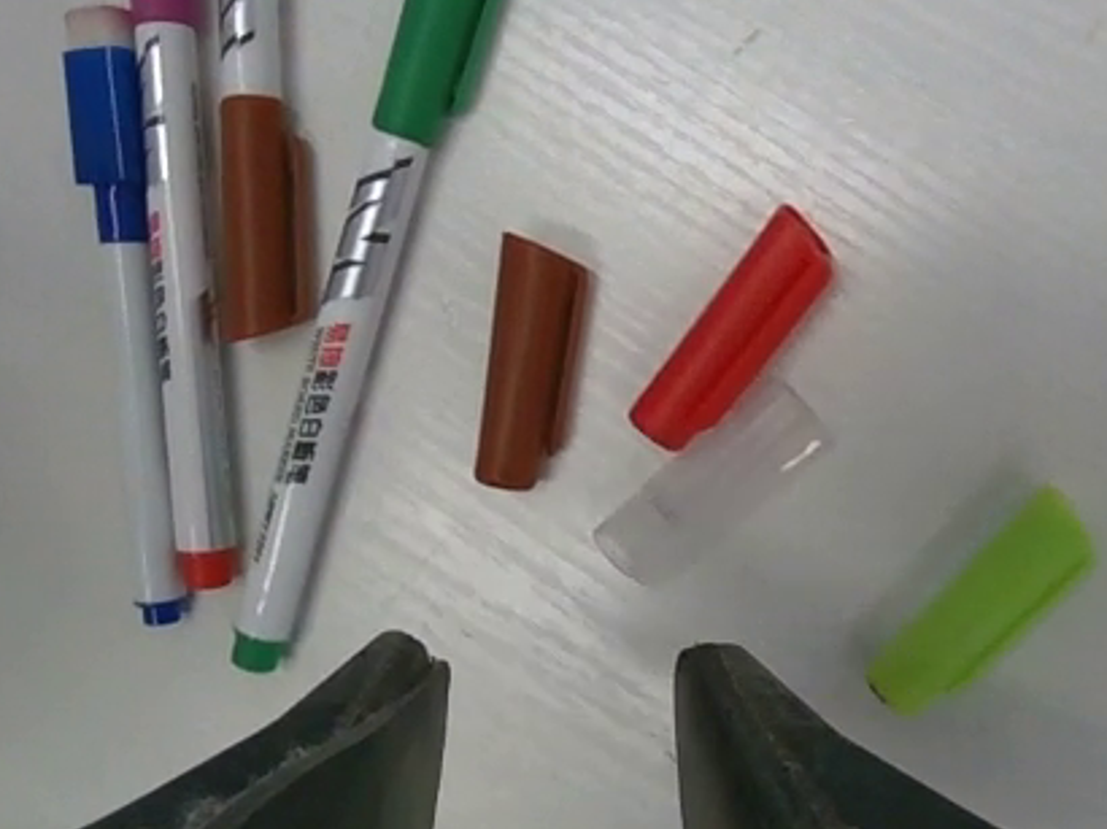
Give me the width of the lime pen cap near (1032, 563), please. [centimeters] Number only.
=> 1.4
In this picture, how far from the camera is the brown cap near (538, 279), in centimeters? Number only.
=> 18.7
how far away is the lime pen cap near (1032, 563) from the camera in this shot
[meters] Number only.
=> 0.176
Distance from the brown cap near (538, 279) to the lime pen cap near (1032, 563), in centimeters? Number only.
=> 8.8
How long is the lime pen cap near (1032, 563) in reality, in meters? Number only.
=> 0.040
